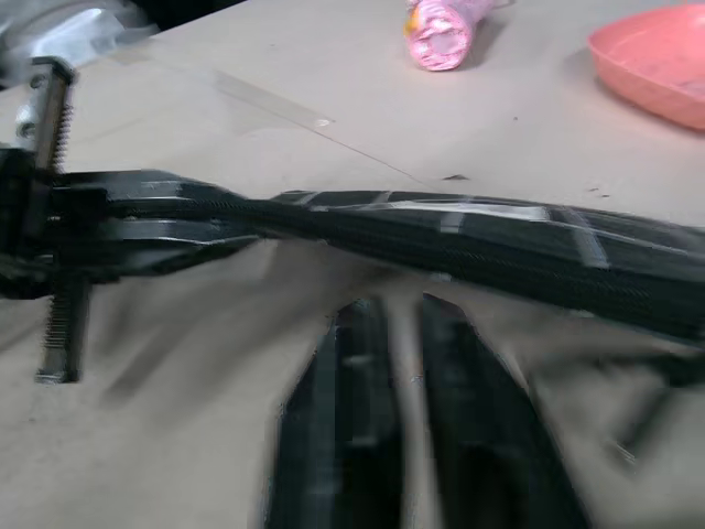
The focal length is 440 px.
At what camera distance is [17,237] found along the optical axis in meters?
0.14

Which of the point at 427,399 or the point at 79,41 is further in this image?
the point at 79,41

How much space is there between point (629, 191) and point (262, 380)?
0.736ft

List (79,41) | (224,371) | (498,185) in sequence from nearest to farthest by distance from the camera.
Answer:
1. (224,371)
2. (498,185)
3. (79,41)

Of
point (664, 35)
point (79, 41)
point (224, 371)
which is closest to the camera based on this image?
point (224, 371)

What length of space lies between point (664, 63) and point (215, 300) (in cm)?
35.3

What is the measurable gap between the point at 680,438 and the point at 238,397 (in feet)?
0.54

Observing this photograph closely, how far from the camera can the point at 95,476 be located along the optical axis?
16.1cm

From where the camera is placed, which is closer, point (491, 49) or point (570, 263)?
point (570, 263)

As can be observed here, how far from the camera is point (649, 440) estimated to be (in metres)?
0.15

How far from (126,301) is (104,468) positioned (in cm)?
8.5

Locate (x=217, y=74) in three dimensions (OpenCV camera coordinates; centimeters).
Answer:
(-12.8, -18.6, 41.9)

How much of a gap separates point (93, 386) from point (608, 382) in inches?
8.45

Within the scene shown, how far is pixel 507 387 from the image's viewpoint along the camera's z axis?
0.224 feet

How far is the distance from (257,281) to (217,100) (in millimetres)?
229

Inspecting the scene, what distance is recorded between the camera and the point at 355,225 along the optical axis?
133 millimetres

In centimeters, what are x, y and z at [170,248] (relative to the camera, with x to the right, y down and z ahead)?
(-6.2, -0.6, 15.0)

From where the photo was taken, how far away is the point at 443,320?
0.276 feet

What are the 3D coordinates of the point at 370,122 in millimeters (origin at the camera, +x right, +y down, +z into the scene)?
(16, -106, 323)

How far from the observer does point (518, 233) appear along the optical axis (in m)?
0.12

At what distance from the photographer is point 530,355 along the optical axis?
0.585 feet

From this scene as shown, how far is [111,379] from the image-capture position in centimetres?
19.0

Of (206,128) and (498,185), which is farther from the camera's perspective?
(206,128)
